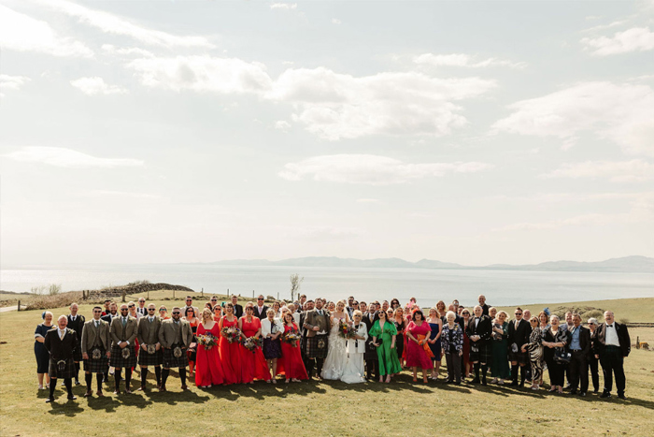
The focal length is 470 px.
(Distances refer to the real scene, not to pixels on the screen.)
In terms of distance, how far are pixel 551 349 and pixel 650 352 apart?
14824 mm

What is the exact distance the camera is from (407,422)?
30.4 feet

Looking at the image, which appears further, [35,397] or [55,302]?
[55,302]

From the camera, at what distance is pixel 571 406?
1062 cm

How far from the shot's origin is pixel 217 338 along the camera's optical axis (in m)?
12.4

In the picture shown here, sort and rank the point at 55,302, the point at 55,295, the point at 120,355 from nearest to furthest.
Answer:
the point at 120,355
the point at 55,302
the point at 55,295

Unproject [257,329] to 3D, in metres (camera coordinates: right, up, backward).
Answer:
(-1.89, -3.02, -12.67)

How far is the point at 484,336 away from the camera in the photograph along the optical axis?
42.2 ft

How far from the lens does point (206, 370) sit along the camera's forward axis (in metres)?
12.1

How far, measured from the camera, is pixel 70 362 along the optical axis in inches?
424

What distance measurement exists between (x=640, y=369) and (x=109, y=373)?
58.5 ft

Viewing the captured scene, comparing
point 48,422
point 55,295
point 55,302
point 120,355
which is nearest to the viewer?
point 48,422

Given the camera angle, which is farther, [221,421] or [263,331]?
[263,331]

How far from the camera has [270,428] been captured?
8867 millimetres

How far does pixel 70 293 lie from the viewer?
152 feet

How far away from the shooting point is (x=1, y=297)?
6431 centimetres

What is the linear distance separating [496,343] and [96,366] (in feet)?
34.1

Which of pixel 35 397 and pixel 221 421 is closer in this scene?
pixel 221 421

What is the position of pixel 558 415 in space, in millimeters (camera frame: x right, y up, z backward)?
(4906, -4163, -9891)

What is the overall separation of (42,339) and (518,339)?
1222 centimetres

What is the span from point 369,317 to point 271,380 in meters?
3.33

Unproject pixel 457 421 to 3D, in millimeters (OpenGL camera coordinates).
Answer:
(2615, -4067, -9352)

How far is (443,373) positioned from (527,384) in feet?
8.07
